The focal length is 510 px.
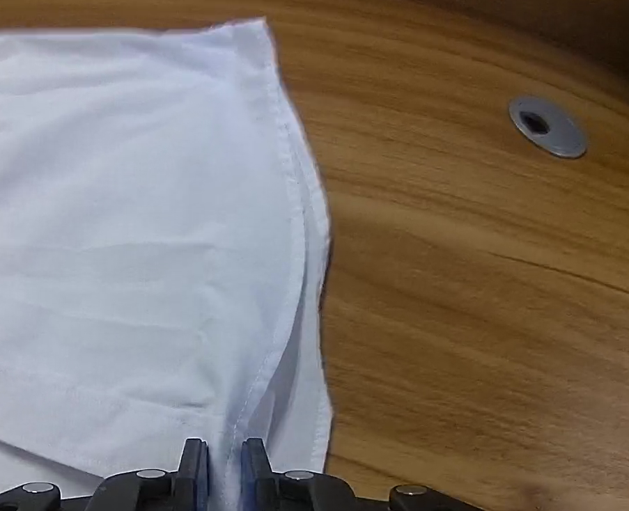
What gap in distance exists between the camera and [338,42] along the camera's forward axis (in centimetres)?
33.3

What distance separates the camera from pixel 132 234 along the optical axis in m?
0.218

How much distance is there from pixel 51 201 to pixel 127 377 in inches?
3.92

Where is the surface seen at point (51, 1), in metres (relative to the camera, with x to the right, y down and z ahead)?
(-0.198, -0.215, 0.351)

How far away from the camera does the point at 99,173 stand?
237mm

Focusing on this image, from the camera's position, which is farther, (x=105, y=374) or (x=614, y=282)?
(x=614, y=282)

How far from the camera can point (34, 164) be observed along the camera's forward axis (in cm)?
23.7

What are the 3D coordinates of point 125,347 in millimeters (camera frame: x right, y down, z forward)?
(-71, 34, 188)

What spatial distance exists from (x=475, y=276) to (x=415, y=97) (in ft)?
0.417

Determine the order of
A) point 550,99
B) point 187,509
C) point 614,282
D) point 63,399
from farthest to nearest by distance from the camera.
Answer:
1. point 550,99
2. point 614,282
3. point 63,399
4. point 187,509

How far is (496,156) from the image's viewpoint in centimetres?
28.1

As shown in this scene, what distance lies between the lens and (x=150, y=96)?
277 millimetres

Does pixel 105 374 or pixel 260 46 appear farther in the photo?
pixel 260 46

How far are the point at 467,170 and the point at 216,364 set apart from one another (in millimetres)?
167

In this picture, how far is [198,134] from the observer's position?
259mm

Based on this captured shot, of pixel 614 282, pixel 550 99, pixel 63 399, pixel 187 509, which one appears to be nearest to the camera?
pixel 187 509

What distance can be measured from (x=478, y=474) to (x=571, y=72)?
1.095 feet

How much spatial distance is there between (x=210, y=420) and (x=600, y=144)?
0.304 metres

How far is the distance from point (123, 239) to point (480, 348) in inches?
6.18

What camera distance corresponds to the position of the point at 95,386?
0.581ft

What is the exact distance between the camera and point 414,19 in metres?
0.371

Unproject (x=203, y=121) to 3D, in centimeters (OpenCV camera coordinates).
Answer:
(-5.5, -7.1, 26.5)

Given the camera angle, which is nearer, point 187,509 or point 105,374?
point 187,509
